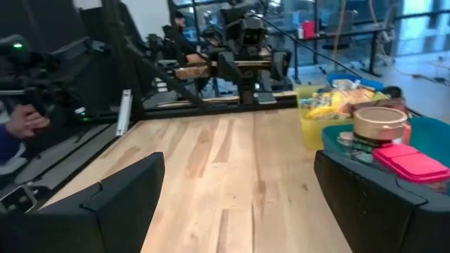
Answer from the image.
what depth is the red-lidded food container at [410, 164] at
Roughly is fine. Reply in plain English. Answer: It's 24 cm away.
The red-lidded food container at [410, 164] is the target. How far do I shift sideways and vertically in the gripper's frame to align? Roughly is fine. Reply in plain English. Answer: Shift 19 cm right and 7 cm down.
